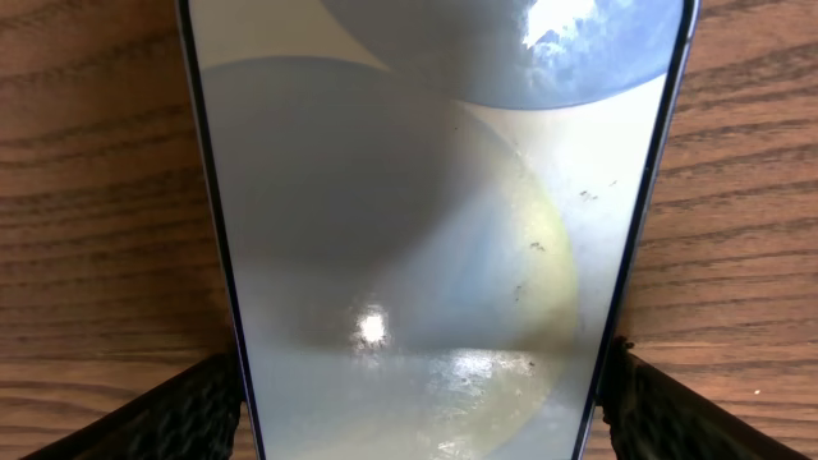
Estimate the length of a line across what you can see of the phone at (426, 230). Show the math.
True size ≈ 7.5 cm
Edges: (216, 230), (639, 230)
Size in the image = 639 − 216 = 423 px
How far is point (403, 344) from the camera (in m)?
0.080
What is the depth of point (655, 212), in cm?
8.0
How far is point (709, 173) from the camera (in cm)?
7.6
